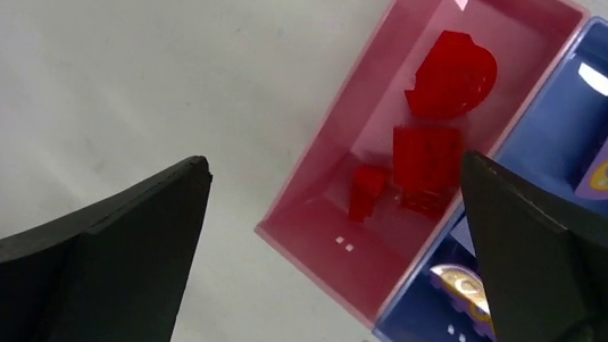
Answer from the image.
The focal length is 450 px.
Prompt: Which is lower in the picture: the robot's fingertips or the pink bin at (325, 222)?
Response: the pink bin at (325, 222)

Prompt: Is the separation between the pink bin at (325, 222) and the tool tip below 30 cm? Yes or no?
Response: yes

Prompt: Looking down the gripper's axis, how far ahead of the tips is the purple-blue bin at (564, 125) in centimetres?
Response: about 6.2 cm

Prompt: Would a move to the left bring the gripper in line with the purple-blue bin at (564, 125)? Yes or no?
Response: no

